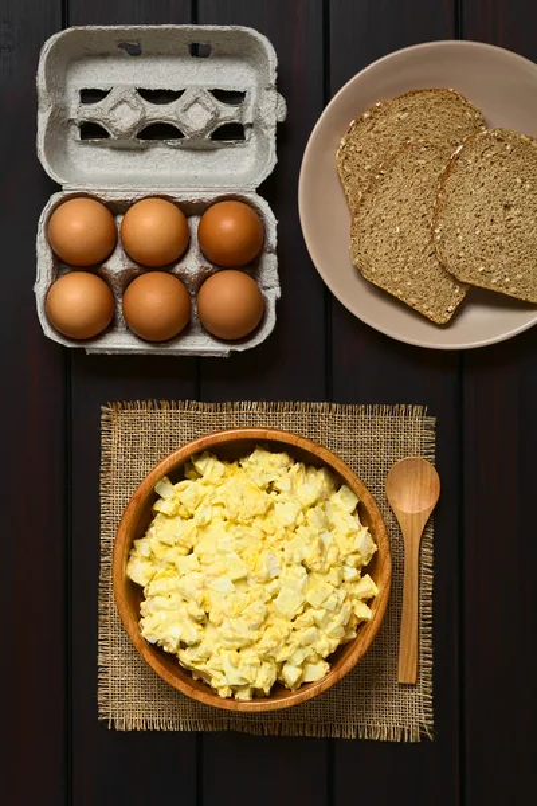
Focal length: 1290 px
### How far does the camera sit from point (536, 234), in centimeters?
84.1 cm

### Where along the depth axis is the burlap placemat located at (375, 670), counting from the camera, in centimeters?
85.9 cm

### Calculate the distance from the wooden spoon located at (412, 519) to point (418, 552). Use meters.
0.022 m

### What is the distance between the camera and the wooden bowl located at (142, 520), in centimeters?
82.3 cm

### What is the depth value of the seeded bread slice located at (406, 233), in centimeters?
84.8 cm

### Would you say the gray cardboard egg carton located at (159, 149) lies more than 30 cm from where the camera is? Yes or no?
Yes

